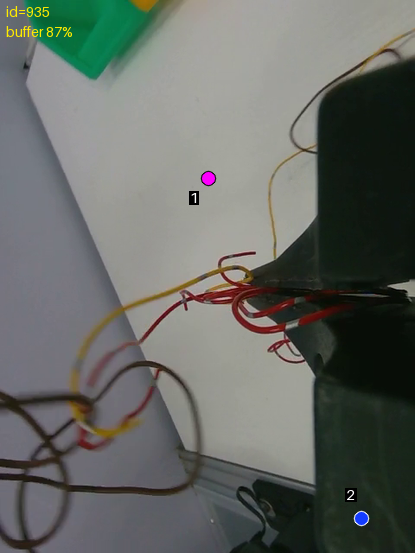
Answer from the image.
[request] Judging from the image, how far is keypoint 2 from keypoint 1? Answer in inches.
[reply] 13.7
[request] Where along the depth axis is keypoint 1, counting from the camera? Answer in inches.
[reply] 14.0
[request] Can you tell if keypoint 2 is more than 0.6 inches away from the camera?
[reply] Yes.
